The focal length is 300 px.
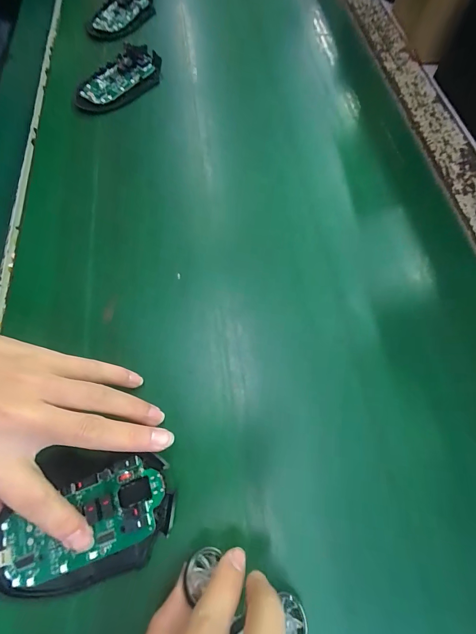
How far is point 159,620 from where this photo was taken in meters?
0.141

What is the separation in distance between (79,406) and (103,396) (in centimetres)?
1.4

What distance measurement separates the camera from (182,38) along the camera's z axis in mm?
1331

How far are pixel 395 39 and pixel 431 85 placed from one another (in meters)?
0.126

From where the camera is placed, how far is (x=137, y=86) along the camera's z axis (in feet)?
1.215

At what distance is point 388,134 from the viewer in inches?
13.23

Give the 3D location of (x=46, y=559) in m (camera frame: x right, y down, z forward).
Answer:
(-0.114, 0.144, 0.175)

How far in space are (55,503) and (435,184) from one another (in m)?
0.399

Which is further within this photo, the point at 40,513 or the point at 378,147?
the point at 378,147

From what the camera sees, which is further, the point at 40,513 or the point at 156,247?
the point at 156,247

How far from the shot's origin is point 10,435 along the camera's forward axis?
15.3cm

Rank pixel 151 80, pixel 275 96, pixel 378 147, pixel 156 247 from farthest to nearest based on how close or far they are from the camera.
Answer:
pixel 156 247, pixel 275 96, pixel 151 80, pixel 378 147

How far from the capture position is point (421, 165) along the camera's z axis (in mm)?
304

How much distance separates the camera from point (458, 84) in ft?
1.329

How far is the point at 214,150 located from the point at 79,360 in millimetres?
851

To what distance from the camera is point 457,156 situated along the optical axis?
0.305 meters

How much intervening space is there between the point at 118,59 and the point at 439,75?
0.422 metres

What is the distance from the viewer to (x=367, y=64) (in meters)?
0.394

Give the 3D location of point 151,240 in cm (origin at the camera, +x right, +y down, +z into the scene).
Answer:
(-22.1, -19.7, 75.8)

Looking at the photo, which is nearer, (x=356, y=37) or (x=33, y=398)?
(x=33, y=398)

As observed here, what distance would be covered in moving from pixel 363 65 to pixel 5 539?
0.613 metres

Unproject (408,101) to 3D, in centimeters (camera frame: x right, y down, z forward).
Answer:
(20.0, -25.3, 34.6)

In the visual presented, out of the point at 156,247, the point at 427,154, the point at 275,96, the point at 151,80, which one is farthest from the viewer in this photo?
the point at 156,247
